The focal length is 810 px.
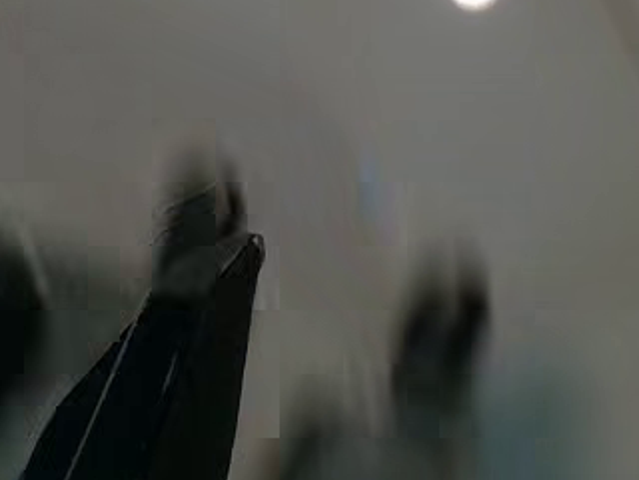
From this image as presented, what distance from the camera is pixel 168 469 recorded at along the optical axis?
8.1 centimetres

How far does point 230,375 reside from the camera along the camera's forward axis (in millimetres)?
104

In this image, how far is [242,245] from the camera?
114 millimetres

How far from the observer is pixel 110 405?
0.081 metres
